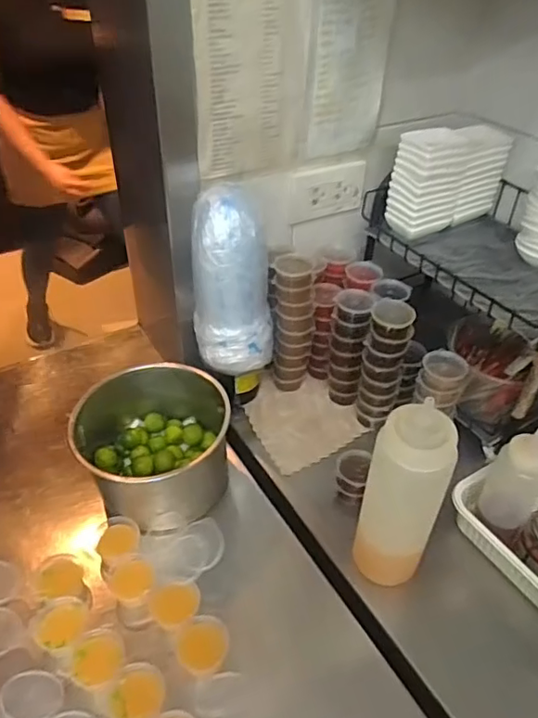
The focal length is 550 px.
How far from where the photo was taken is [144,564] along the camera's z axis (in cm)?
58.7

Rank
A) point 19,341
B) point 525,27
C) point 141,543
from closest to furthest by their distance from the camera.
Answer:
point 141,543 → point 525,27 → point 19,341

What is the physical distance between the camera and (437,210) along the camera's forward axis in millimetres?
746

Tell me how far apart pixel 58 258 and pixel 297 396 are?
2.092 meters

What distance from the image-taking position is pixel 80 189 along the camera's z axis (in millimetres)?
1708

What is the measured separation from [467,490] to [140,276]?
56.2cm

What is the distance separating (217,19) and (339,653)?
64.4 centimetres

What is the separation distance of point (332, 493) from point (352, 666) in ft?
0.673

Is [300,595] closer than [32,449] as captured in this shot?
Yes

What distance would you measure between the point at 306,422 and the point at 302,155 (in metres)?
0.352

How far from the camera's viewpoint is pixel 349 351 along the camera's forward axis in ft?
2.458

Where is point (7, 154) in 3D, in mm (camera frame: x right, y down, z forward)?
(-848, -664, 1783)

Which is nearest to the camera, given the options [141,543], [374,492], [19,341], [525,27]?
[374,492]

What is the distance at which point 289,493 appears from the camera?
69.2 centimetres

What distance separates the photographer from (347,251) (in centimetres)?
82.6

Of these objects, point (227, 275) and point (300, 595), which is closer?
point (300, 595)

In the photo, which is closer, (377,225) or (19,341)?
(377,225)

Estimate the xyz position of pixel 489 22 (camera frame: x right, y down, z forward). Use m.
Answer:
(0.290, -0.443, 0.724)

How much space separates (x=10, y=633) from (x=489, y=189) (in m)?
0.801

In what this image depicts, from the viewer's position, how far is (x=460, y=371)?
0.653m

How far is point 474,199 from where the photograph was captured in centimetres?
78.3

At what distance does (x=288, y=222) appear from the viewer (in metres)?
0.759

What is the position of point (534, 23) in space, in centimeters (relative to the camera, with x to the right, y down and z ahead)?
(33.5, -42.2, 69.2)
